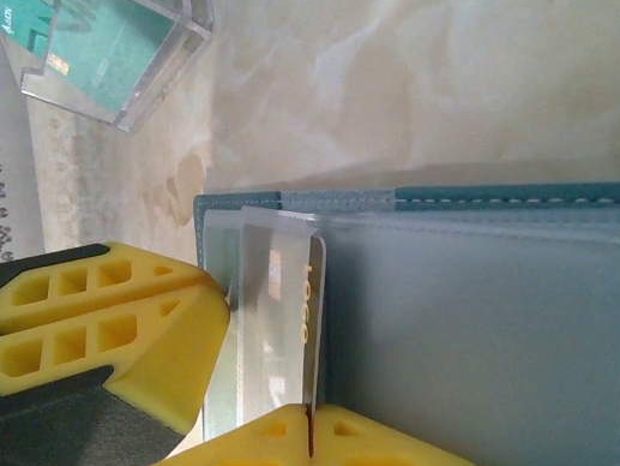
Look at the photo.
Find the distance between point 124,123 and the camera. 8.8 inches.
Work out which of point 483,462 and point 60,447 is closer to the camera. Point 483,462.
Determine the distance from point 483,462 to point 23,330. 4.5 inches.
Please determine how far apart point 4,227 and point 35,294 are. 23.4 inches.
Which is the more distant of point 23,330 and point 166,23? Point 166,23.
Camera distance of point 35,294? 5.4 inches.
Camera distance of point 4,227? 24.8 inches.
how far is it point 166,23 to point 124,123 3.4 inches.
